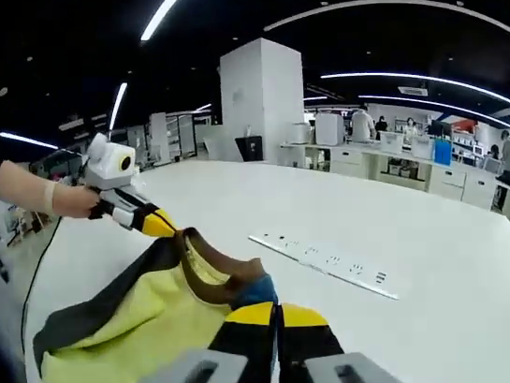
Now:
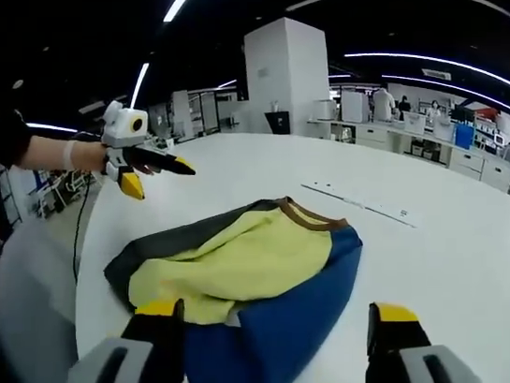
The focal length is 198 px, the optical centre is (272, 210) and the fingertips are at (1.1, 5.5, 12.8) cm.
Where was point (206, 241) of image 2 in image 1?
[101, 326]
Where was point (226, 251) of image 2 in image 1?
[134, 344]
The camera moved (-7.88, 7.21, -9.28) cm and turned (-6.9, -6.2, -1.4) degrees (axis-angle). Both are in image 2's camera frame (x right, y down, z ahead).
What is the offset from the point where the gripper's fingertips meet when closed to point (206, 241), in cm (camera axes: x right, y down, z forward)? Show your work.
Match in image 1: (101, 326)
Lens distortion: too large to triangulate
Estimated depth ≈ 30.2 cm
Right of the camera ≈ -10.7 cm
Down from the camera ≈ 4.9 cm
From the fingertips = (right, down, depth) - fingertips = (-10.7, 4.9, 30.2) - (1.1, 5.5, 12.8) = (-11.8, -0.6, 17.4) cm
Is that point where the fingertips would close? no
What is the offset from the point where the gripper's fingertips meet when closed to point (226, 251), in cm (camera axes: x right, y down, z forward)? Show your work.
Match in image 1: (134, 344)
Lens distortion: too large to triangulate
Estimated depth ≈ 28.9 cm
Right of the camera ≈ -6.9 cm
Down from the camera ≈ 6.2 cm
From the fingertips = (right, down, depth) - fingertips = (-6.9, 6.2, 28.9) - (1.1, 5.5, 12.8) = (-8.0, 0.7, 16.1) cm
Is that point where the fingertips would close? no
